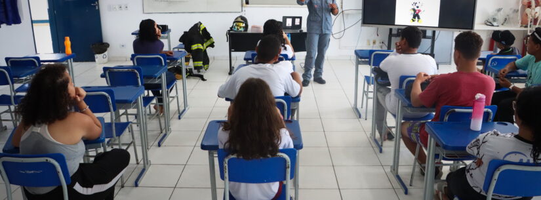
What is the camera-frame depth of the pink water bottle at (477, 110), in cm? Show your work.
Edges: (480, 93), (475, 131)
Physical size parallel to the image plane: about 19.6 cm
Apparent size = sqrt((480 - 475)^2 + (131 - 93)^2) = 38 px
Focal length: about 410 px
Distance from the camera = focal length * physical size / apparent size = 410 * 19.6 / 38 = 211.5 cm
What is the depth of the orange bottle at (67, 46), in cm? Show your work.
Edges: (66, 36), (69, 55)
Physical size parallel to the image plane: about 28.9 cm
Apparent size = sqrt((69 - 66)^2 + (55 - 36)^2) = 19 px
Distance from the camera = focal length * physical size / apparent size = 410 * 28.9 / 19 = 623.6 cm
